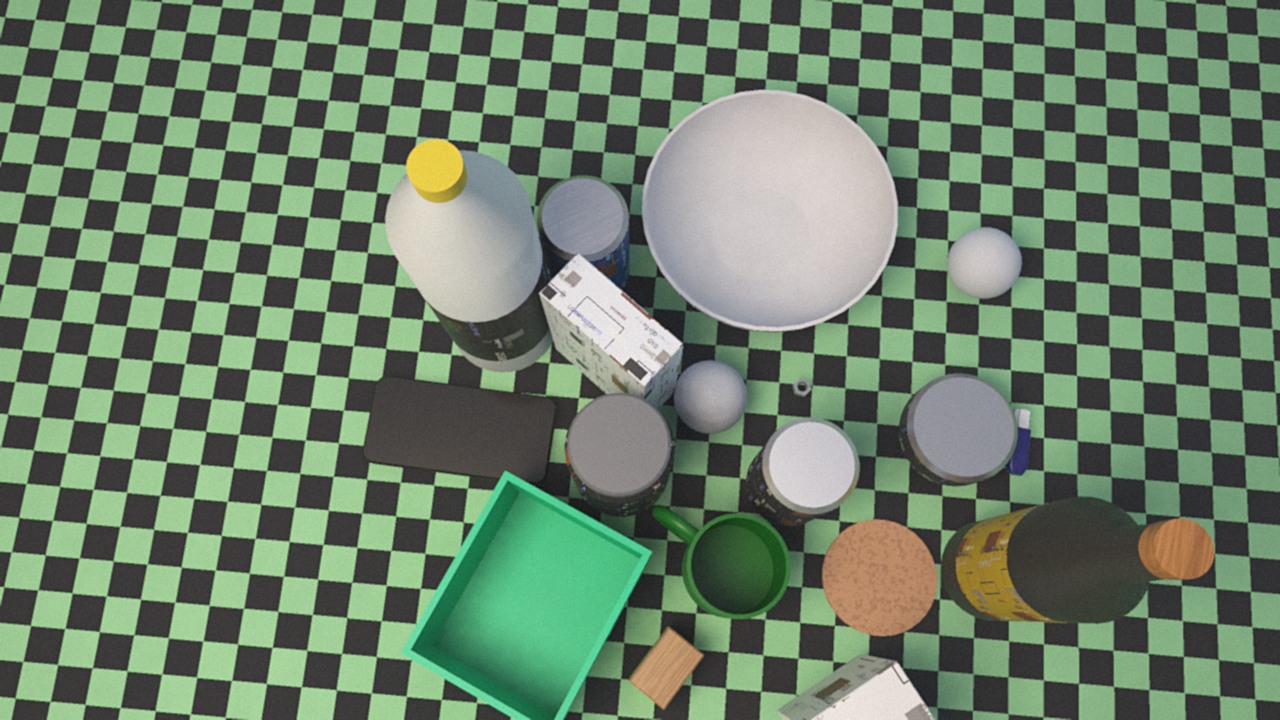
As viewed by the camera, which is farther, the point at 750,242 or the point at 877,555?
the point at 750,242

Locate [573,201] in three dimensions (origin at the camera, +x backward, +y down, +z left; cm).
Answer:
(-76.5, -11.3, 4.8)

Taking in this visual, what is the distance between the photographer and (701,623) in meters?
0.818

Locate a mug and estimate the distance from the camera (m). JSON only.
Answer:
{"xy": [731, 563], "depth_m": 0.824}

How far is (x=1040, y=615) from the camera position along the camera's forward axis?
0.676 metres

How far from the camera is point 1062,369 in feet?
2.836

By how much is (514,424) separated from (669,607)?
0.611 ft

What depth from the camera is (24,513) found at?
0.835 m

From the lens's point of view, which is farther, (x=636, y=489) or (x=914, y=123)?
(x=914, y=123)

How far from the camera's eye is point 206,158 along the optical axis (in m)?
0.903

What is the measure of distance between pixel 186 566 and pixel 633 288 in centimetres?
41.1

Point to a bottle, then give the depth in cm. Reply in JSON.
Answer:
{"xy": [1068, 562], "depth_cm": 61.7}

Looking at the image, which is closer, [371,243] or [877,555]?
[877,555]

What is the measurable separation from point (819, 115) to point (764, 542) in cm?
34.2

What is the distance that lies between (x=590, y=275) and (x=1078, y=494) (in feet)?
1.412

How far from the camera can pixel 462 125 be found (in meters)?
0.910

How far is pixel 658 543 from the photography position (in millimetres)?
831

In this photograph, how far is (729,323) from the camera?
2.643 ft

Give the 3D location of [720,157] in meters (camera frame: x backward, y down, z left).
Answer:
(-0.886, -0.168, -0.067)
